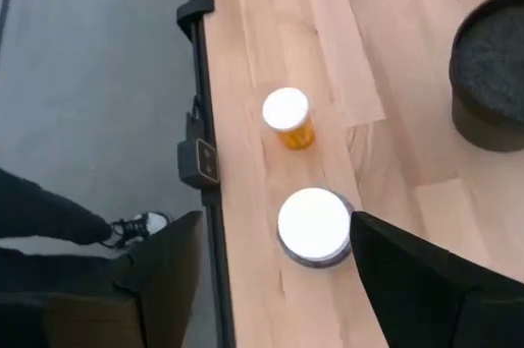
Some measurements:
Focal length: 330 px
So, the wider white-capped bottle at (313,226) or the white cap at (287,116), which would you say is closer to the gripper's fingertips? the wider white-capped bottle
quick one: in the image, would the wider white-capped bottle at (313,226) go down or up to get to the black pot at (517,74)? up
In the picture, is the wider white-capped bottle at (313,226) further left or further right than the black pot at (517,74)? left
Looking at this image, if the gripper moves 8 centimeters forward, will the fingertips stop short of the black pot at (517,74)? yes
